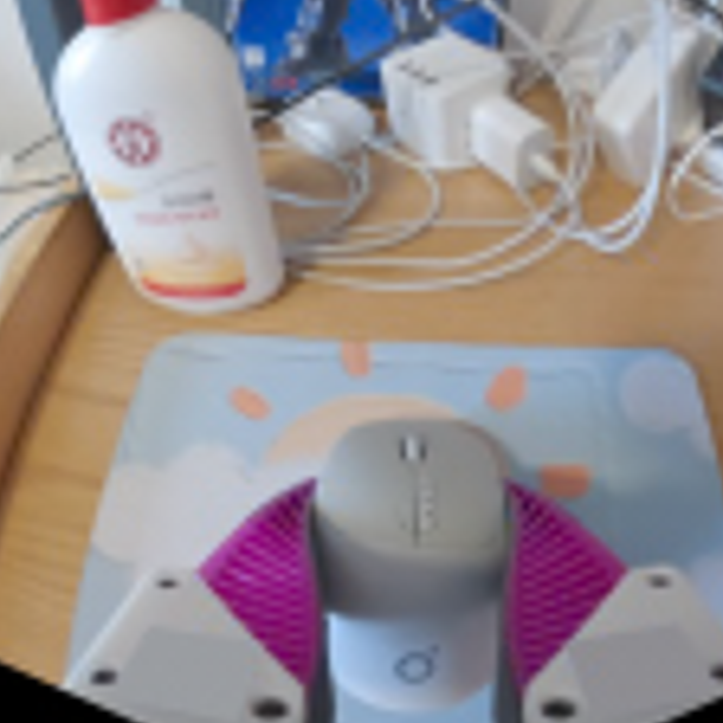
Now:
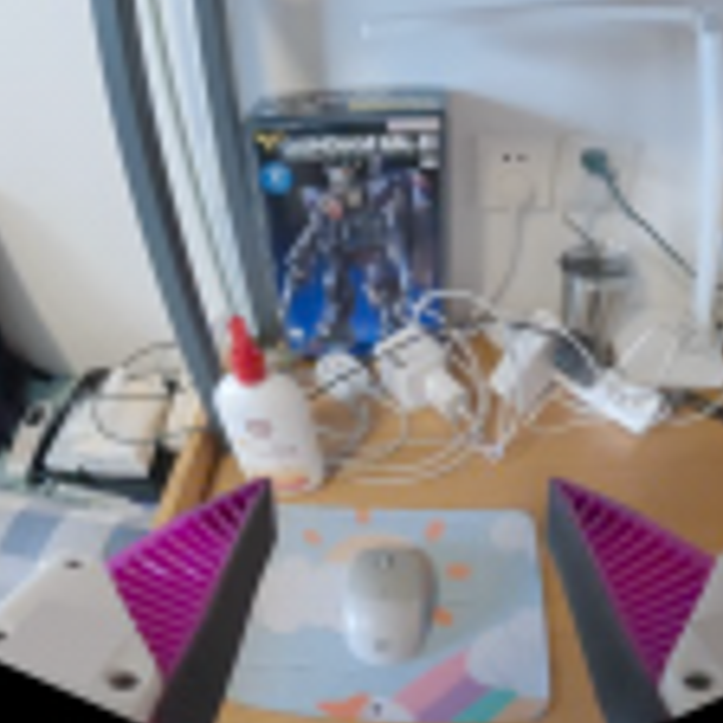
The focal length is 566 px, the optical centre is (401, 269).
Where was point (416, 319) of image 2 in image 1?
[456, 18]
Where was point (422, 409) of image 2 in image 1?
[467, 170]
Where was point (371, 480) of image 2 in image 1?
[371, 284]
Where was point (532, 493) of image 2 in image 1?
[675, 321]
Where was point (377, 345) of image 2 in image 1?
[388, 60]
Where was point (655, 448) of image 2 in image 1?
out of view
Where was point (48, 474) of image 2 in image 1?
out of view
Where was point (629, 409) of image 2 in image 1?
out of view
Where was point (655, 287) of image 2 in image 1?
out of view
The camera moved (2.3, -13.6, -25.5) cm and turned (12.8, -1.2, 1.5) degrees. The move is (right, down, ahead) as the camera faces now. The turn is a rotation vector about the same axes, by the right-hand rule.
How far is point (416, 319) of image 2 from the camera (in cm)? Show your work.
Same point in image 1: (456, 18)
Lens distortion: too large to triangulate
Depth: about 62.8 cm
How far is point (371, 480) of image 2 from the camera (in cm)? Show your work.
Same point in image 1: (371, 284)
Lens distortion: too large to triangulate
Depth: about 53.0 cm
